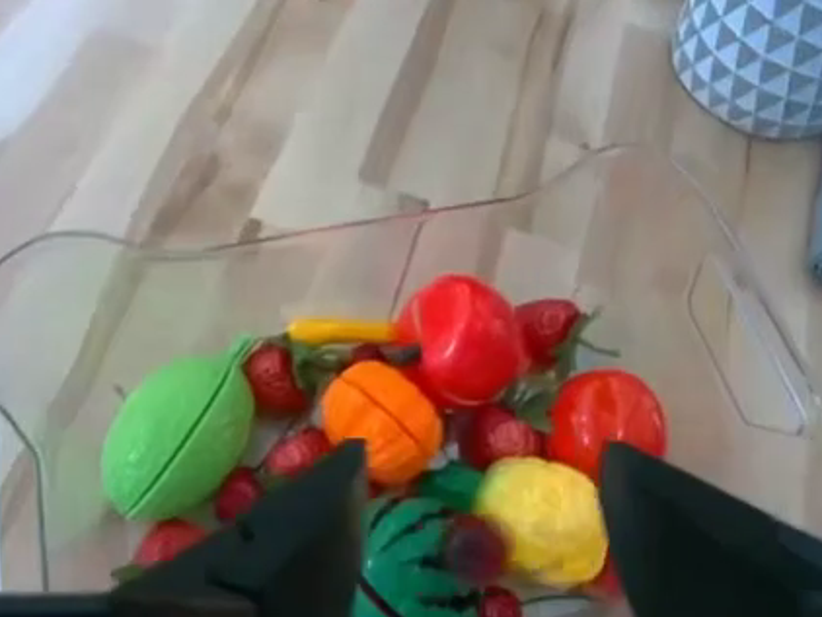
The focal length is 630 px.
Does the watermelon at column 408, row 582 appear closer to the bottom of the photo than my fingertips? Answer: Yes.
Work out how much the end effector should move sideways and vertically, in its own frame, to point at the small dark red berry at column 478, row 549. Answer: Move 0.007 m right and 0.085 m down.
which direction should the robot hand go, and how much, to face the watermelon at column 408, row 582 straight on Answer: Just 0.017 m left and 0.085 m down.
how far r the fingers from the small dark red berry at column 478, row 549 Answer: That's about 0.125 m.
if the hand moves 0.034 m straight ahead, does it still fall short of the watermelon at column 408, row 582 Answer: yes
